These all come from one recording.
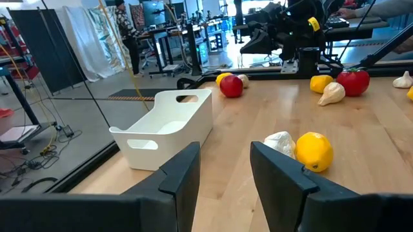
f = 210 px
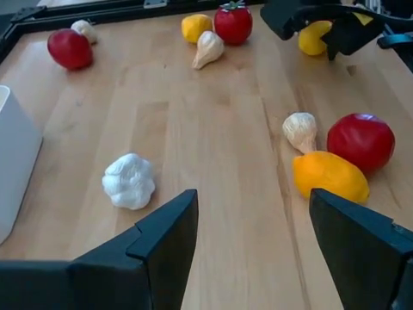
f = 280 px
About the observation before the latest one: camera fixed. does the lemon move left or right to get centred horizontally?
left
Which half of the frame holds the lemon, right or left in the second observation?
right
